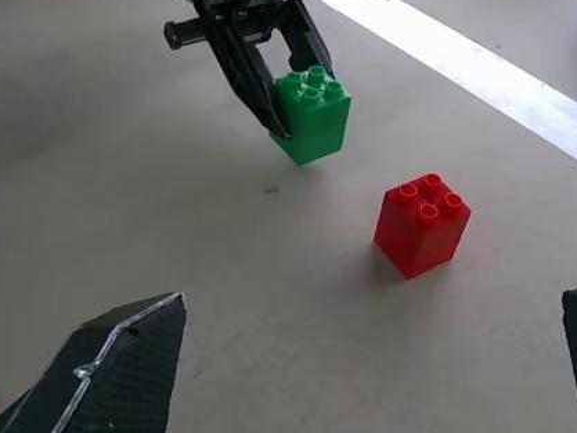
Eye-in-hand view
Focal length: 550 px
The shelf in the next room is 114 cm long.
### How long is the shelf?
114 cm

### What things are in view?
A green block, a red block, a black gripper holding the green one, and dark gripper parts at the edges, over a grey surface with a white stripe.

### The spot at (298, 244) — depth in cm? Format: JSON
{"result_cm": 27.9}

### Estimate the depth separation of the spot at (559, 168) relative to the red cube seen at (422, 222). Report lengths in cm. Format: JSON
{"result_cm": 8.1}

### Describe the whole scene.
A black gripper at the top holds a green toy block, while a red toy block stands on a plain grey surface. Dark gripper parts show at the lower left and right edges. A bright white stripe crosses the upper right corner.

### which one closer to camera, the spot at (197, 353) or the spot at (20, 406)? Format: JSON
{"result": "spot at (20, 406)"}

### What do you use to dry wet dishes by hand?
A dish towel

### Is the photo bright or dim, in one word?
Dim

